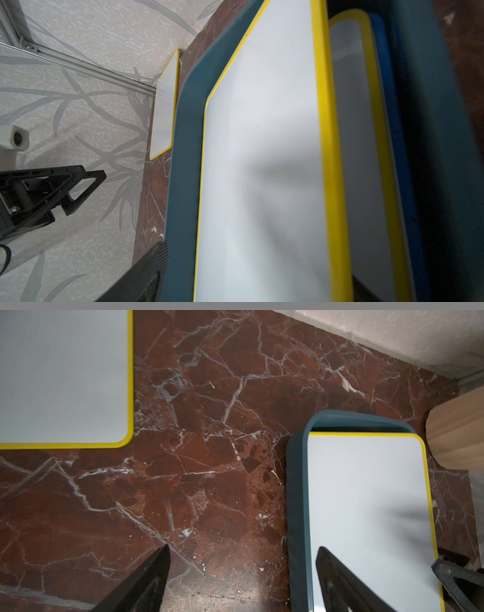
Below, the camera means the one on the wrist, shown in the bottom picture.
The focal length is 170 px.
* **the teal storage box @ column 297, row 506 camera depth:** 8.8 inches
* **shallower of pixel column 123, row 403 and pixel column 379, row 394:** Pixel column 123, row 403
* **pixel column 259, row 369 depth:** 11.4 inches
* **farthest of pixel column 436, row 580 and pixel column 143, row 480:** Pixel column 436, row 580
